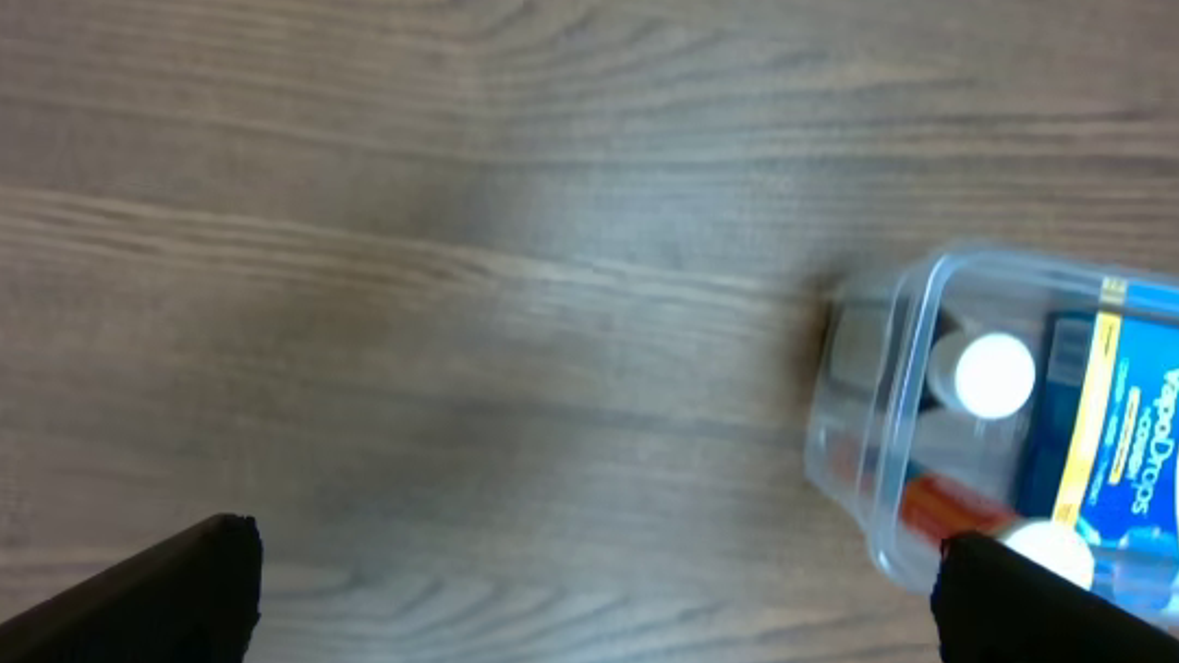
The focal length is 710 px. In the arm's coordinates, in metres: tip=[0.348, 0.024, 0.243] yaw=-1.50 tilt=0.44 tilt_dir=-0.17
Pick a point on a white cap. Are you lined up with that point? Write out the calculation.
White cap: pixel (981, 371)
Where the gripper would land: (534, 361)
Error right in the image ≈ 0.151 m
Error up in the image ≈ 0.008 m
Image right, in the arm's axes = (cos(yaw), sin(yaw)) = (cos(-1.50), sin(-1.50)) = (0.071, -0.997)
Image up, in the arm's axes = (-sin(yaw), cos(yaw)) = (0.997, 0.071)
Move = error right × image right + error up × image up = 0.151 × (0.071, -0.997) + 0.008 × (0.997, 0.071) = (0.019, -0.150) m
Target = tip + move = (0.348, 0.024) + (0.019, -0.150) = (0.367, -0.126) m
Distance to move = √(0.019² + (-0.150)²) = 0.151 m
Lined up (within 0.02 m)? 0.151 ≥ 0.02, so no
